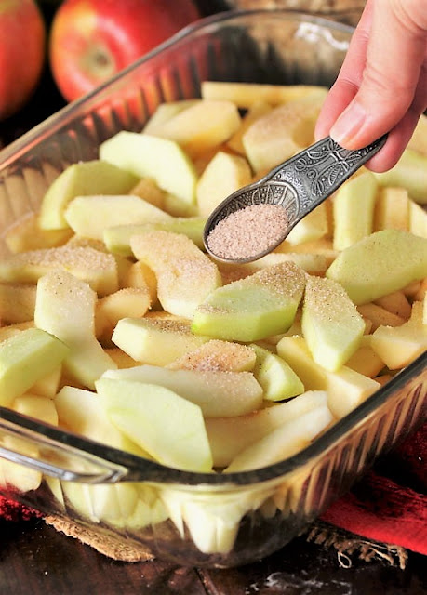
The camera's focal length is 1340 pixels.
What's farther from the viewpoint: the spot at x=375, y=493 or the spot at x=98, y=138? spot at x=98, y=138
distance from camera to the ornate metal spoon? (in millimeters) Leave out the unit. 482
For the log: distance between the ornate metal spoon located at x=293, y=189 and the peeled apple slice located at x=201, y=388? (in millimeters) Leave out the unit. 93
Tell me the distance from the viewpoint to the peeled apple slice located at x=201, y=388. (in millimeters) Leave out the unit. 426
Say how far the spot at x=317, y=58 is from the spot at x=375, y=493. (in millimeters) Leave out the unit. 252
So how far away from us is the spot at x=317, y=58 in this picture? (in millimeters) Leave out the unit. 630
